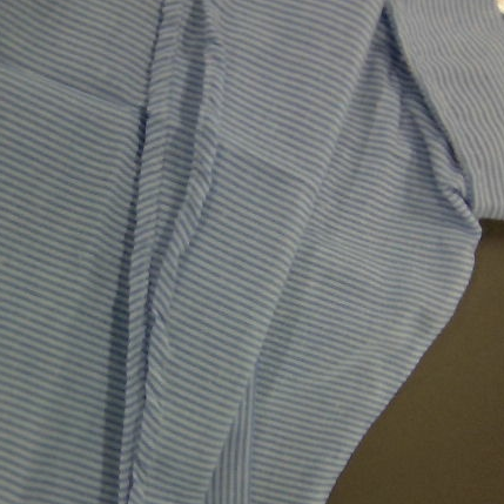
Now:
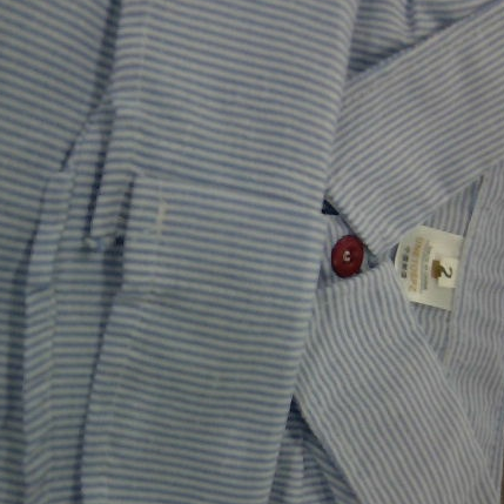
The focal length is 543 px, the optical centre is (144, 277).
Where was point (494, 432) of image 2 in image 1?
out of view
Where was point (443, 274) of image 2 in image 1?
out of view
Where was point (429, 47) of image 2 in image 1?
out of view
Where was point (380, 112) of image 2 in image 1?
out of view
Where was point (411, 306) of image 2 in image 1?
out of view
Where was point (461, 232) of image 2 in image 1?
out of view
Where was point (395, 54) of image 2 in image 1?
out of view
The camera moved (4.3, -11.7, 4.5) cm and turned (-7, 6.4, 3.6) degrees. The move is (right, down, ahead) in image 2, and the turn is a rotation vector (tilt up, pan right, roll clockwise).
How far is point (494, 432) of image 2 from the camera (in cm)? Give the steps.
Match in image 1: out of view, so can't triangulate
Depth ≈ 19.2 cm
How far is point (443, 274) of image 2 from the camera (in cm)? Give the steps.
Match in image 1: out of view, so can't triangulate
Depth ≈ 17.9 cm
